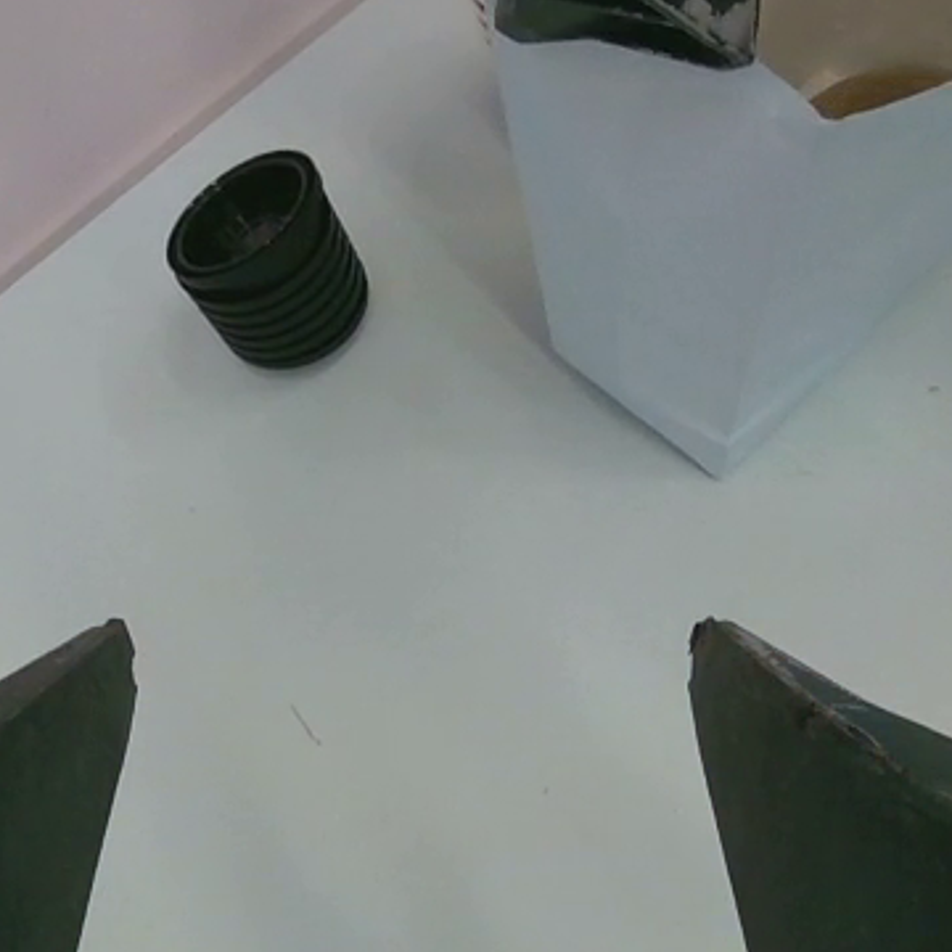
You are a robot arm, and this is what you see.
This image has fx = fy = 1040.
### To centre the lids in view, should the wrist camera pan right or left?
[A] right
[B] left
B

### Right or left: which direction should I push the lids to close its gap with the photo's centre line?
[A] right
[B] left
A

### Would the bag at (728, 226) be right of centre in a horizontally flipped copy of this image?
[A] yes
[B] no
B

